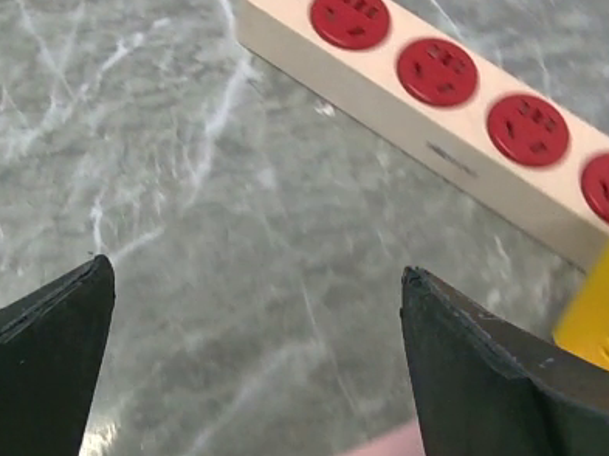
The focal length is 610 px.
[INFO] distance camera to the point at x=524, y=383: 0.081 metres
[INFO] depth order the point at x=563, y=419 vs the point at x=22, y=149 - farther: The point at x=22, y=149
[INFO] depth at the point at x=357, y=386: 0.229 metres
